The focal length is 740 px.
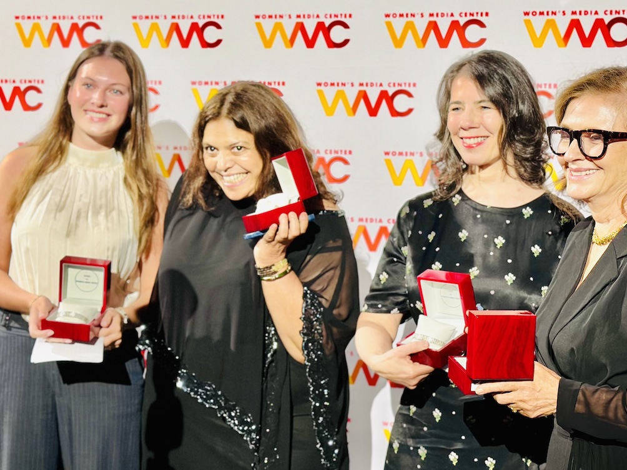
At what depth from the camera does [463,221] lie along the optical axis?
2.42m

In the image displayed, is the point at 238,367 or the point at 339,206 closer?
the point at 238,367

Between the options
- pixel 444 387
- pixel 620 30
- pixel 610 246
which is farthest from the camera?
pixel 620 30

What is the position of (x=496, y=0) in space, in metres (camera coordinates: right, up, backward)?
(0.71, 0.91, -2.89)

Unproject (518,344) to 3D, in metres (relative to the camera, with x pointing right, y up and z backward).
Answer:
(0.51, -0.27, -1.84)

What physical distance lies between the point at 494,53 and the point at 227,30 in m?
1.23

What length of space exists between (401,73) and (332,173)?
1.62 ft

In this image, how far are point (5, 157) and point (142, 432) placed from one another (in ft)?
3.93

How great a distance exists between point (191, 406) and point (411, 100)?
1.47 m

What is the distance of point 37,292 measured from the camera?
2.80m

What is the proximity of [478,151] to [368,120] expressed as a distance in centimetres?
76

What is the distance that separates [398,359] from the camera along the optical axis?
7.48 ft

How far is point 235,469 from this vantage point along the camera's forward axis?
104 inches

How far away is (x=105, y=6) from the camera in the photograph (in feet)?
10.8

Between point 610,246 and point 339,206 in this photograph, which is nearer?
point 610,246

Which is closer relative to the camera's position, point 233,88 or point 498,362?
point 498,362

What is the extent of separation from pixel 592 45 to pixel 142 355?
2.11m

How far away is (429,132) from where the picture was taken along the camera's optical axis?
3030 millimetres

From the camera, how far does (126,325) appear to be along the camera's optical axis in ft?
9.07

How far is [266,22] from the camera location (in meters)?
3.13

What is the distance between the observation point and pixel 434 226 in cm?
247

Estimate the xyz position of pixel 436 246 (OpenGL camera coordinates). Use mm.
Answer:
(404, -37, -2445)

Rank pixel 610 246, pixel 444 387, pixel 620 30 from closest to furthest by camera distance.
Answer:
pixel 610 246 < pixel 444 387 < pixel 620 30
